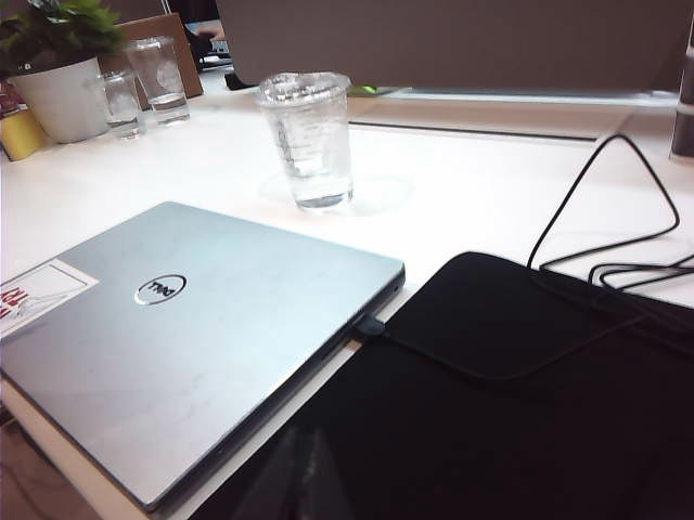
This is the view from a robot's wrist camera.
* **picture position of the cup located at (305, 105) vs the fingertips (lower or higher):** higher
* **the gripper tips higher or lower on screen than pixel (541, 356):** lower
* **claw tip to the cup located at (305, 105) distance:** 39.3 cm
